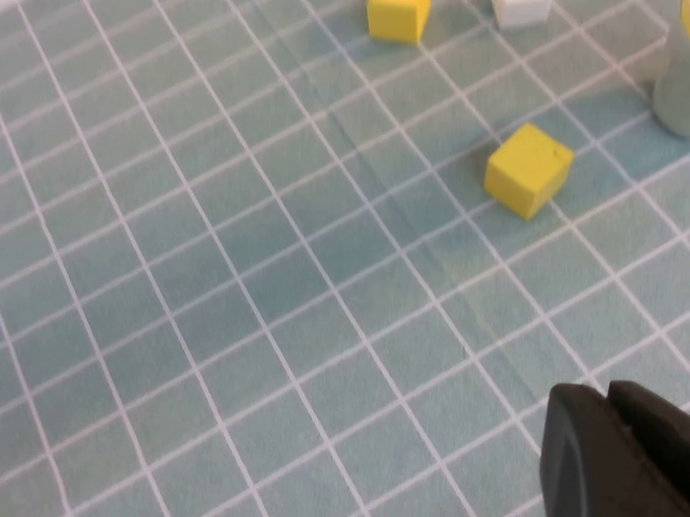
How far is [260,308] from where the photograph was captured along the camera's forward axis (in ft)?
1.337

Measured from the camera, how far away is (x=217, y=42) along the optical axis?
0.502 m

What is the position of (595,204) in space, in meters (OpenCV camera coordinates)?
(0.153, -0.039, 0.407)

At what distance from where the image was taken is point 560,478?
106mm

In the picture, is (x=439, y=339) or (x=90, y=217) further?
(x=90, y=217)

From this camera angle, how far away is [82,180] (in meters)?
0.464

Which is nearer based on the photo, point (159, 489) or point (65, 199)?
point (159, 489)

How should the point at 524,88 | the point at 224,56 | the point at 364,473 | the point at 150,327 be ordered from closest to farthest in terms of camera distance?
the point at 364,473 < the point at 150,327 < the point at 524,88 < the point at 224,56

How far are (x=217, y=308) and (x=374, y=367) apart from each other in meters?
0.107

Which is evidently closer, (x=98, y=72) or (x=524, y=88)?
(x=524, y=88)

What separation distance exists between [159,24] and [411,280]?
0.296m

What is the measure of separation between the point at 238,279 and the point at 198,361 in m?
0.057

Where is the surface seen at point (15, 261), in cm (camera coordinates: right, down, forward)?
(-22.2, -0.4, 44.3)

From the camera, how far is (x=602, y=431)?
9.5cm

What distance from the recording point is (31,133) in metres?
0.487

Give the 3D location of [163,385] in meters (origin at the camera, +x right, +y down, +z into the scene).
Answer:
(-0.110, 0.071, 0.395)

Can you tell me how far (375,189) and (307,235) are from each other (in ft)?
0.179

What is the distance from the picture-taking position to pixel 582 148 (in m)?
0.424

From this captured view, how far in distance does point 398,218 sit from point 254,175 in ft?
0.344

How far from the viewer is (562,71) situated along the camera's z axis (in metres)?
0.451

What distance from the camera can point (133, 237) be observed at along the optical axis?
440 mm

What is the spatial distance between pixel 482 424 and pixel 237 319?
0.159 meters

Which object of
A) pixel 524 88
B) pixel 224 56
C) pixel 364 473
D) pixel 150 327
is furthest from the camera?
pixel 224 56
